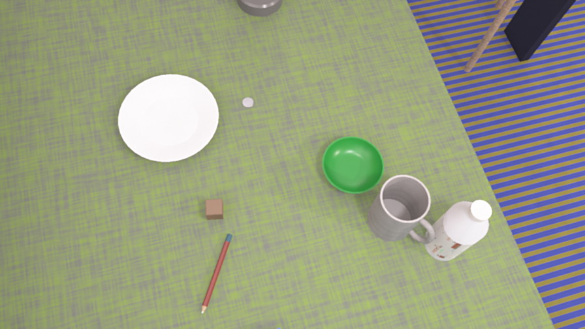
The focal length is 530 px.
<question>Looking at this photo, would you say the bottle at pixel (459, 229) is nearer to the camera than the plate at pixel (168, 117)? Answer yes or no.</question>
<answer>Yes.</answer>
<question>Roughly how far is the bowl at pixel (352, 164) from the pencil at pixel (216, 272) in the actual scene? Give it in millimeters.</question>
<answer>314 mm.</answer>
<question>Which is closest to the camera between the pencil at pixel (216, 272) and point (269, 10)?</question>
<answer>The pencil at pixel (216, 272).</answer>
